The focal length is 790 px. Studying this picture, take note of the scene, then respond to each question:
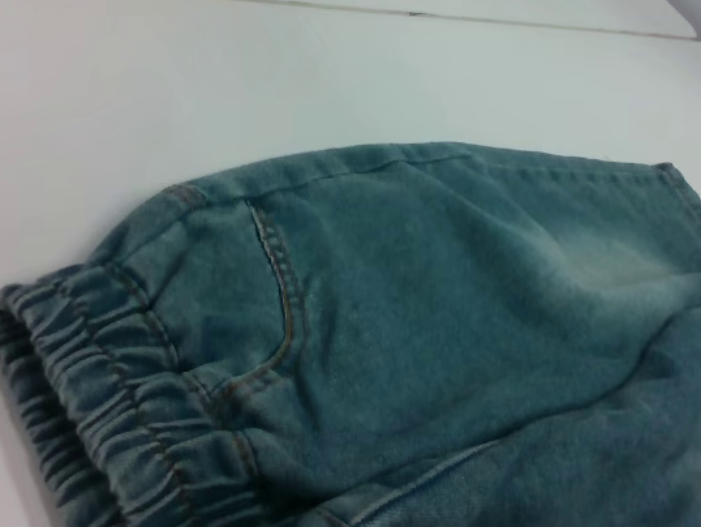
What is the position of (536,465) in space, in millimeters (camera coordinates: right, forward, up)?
(72, 312, -78)

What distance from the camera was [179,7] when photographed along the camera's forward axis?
0.42m

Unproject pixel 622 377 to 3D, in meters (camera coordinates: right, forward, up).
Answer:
(0.121, 0.363, -0.051)

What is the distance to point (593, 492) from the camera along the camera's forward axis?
1.044 feet

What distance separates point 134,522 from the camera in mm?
219

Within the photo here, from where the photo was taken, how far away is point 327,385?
0.968ft

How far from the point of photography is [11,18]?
0.35 meters

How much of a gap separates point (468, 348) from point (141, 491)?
168 mm

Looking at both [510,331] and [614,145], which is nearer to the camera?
[510,331]

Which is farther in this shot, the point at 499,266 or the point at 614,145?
the point at 614,145

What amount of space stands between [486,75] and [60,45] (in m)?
0.30

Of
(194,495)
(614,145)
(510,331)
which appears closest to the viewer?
(194,495)

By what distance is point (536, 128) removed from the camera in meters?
0.53

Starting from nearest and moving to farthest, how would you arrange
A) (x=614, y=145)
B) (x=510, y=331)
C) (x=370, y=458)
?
(x=370, y=458)
(x=510, y=331)
(x=614, y=145)

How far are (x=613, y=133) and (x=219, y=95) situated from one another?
32.5 cm

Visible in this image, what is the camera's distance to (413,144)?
0.43 meters

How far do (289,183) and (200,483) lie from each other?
0.525 ft

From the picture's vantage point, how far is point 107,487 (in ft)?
0.74

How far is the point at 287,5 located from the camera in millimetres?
476

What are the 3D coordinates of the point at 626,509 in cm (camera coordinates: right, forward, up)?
(10.9, 32.3, -9.8)

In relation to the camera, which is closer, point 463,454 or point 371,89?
point 463,454

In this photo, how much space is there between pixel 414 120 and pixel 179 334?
24.0cm

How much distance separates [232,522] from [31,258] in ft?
0.38
